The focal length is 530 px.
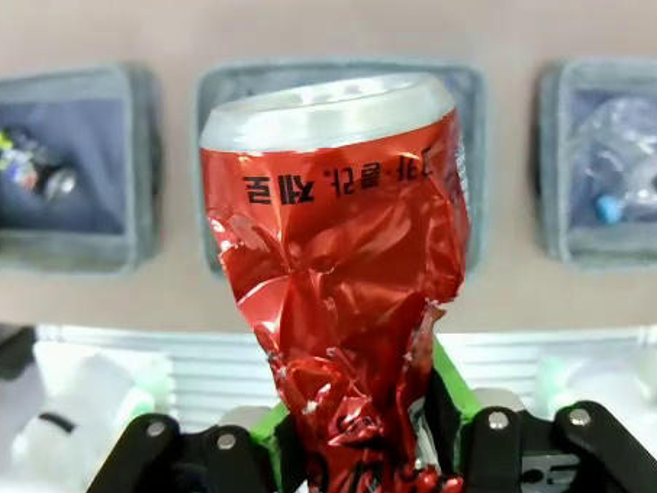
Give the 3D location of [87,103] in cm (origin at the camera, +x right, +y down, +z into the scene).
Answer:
(-28.5, -16.4, 56.3)

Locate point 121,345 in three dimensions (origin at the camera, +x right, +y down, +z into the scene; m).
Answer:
(-0.334, 0.160, 0.800)

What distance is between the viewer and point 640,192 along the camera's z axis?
1.694 ft

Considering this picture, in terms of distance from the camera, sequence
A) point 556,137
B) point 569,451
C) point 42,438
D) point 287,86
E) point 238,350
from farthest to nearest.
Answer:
point 238,350 > point 42,438 > point 287,86 > point 556,137 > point 569,451

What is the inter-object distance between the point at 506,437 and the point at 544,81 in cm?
49.9

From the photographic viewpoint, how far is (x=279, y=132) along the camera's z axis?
0.098 m

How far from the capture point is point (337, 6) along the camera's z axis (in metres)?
0.531

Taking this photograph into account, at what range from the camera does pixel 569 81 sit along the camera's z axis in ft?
1.665

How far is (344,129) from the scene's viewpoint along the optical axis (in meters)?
0.098

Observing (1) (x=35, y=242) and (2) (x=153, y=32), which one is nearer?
(2) (x=153, y=32)

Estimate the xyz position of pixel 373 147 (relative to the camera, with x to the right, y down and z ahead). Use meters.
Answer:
(0.008, -0.019, 0.100)

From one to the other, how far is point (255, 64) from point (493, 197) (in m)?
0.297

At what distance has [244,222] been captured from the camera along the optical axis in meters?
0.110

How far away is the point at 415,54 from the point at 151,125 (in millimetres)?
298

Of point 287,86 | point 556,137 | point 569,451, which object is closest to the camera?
point 569,451

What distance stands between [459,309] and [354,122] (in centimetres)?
54.2

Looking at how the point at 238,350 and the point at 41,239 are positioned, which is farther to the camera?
the point at 238,350

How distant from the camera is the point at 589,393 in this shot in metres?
0.718

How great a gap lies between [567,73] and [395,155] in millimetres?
455

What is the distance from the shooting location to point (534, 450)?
0.101m

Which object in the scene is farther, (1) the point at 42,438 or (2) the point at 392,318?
(1) the point at 42,438

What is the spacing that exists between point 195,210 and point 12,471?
417mm

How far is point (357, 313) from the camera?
0.114 metres
